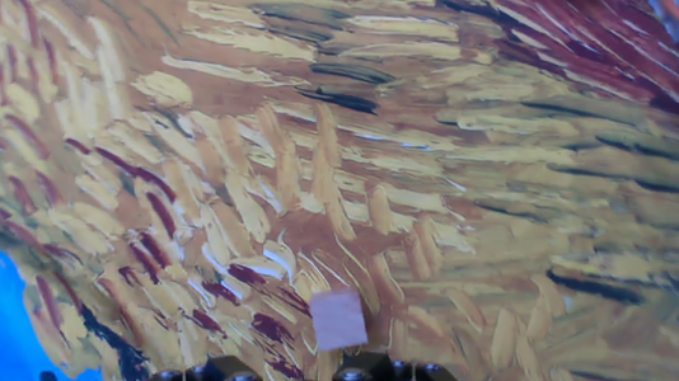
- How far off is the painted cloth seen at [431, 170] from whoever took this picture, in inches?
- 14.4 in
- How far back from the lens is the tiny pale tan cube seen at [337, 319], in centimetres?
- 34.2 cm
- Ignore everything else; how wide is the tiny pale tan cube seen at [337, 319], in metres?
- 0.032 m
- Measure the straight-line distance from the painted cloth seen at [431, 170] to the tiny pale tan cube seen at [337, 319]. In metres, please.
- 0.112 m
